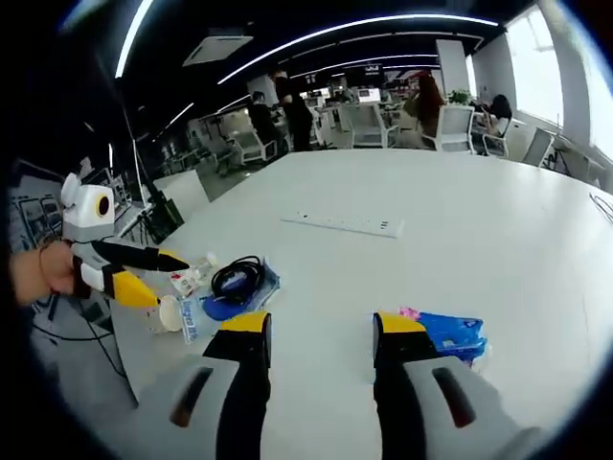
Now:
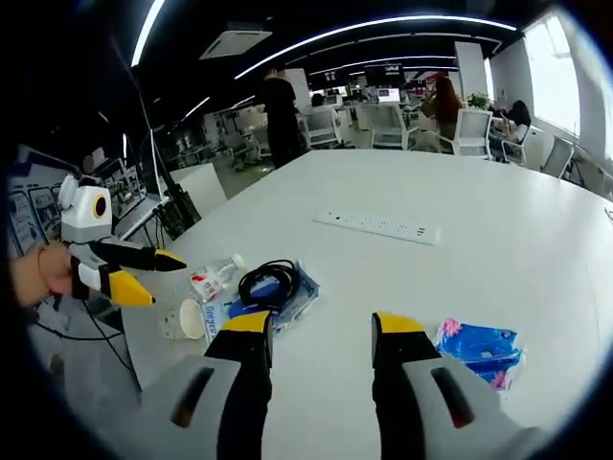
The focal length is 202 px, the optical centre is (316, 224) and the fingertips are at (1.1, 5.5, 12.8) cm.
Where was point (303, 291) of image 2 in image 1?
[267, 284]
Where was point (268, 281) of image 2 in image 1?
[238, 276]
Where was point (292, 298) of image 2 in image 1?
[258, 291]
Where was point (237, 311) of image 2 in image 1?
[209, 305]
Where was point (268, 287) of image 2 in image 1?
[237, 281]
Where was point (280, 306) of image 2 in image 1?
[245, 297]
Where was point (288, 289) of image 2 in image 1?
[254, 283]
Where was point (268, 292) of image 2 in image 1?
[236, 286]
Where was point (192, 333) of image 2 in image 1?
[170, 325]
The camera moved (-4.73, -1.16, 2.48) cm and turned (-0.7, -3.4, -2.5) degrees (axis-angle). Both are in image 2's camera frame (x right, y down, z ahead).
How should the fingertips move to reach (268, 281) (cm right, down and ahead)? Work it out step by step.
Match in image 1: (238, 276)
Lens distortion: too large to triangulate
Depth by eye: about 35.7 cm
Right of the camera: about -9.0 cm
Down from the camera: about 10.6 cm
Offset = (right, down, depth) - fingertips = (-9.0, 10.6, 35.7) - (1.1, 5.5, 12.8) = (-10.1, 5.1, 22.9) cm
Between the fingers? no
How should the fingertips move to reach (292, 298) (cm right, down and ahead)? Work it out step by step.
Match in image 1: (258, 291)
Lens distortion: too large to triangulate
Depth by eye: about 30.4 cm
Right of the camera: about -3.9 cm
Down from the camera: about 11.8 cm
Offset = (right, down, depth) - fingertips = (-3.9, 11.8, 30.4) - (1.1, 5.5, 12.8) = (-5.0, 6.3, 17.6) cm
Between the fingers? no
